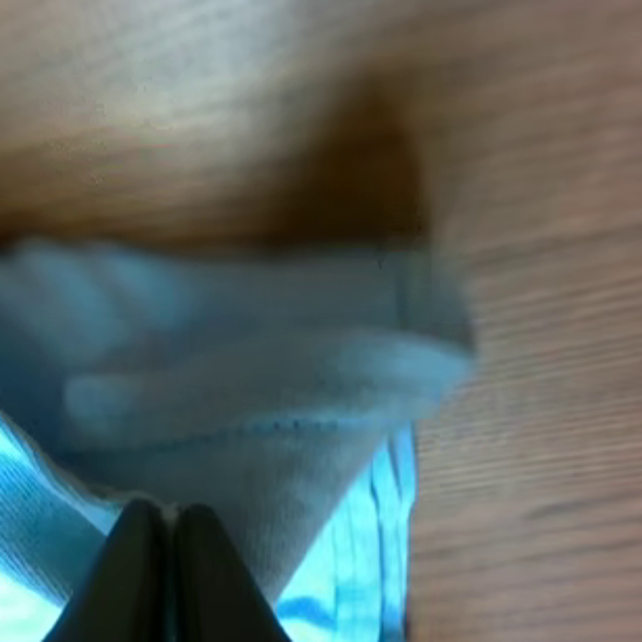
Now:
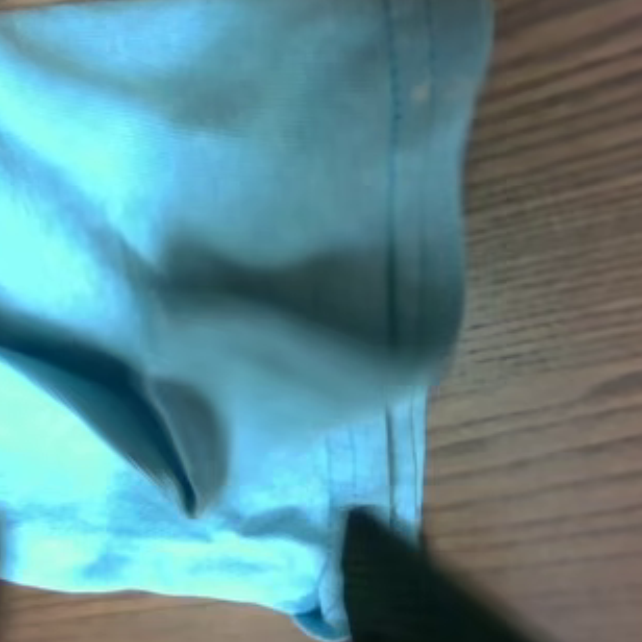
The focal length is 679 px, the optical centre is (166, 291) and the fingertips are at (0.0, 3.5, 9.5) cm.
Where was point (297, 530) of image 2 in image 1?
[311, 615]
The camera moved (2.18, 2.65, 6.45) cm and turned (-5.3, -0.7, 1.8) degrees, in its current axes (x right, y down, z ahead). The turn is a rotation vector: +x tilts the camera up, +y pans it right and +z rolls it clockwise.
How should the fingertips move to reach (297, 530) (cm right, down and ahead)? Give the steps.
Match in image 1: (311, 615)
Lens distortion: small
Corrected for the turn = (311, 615) rotated by (5.3, 0.7, -1.8) degrees = (323, 537)
Parallax in x = 323 - 297 = 26 px
Pixels from centre = 323 - 166 = 157 px
Depth = (focal length × move right - pixels from centre × move ahead) / parallax = (679 × 2.18 - 157 × 6.45) / 26 = (1480.22 - 1012.65) / 26 = 467.57 / 26 = 18.0 cm
Right of the camera = (x - centre x) × depth / focal length = (297 - 166) × 18.0 / 679 = 3.5 cm
Down from the camera = (y - centre y) × depth / focal length = (530 - 291) × 18.0 / 679 = 6.3 cm
From the fingertips = (right, down, depth) - fingertips = (3.5, 6.3, 18.0) - (0.0, 3.5, 9.5) = (3.5, 2.8, 8.5) cm
If I closed now, would that point be between the fingertips? no
